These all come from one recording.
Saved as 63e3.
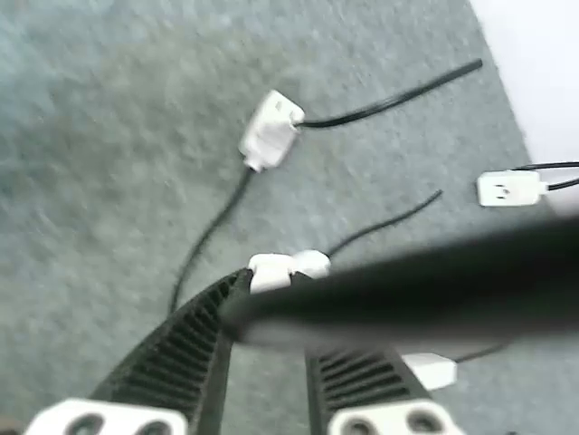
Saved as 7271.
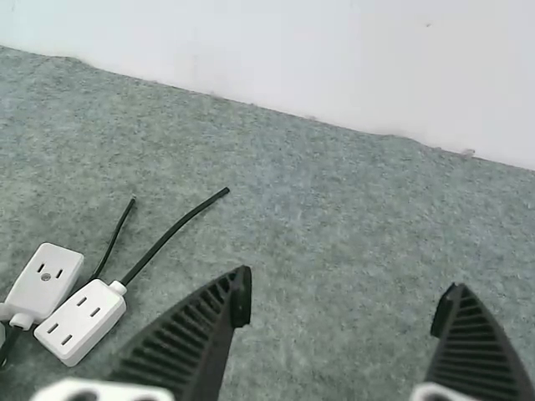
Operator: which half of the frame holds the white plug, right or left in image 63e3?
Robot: Right.
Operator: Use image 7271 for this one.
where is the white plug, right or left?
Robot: Left.
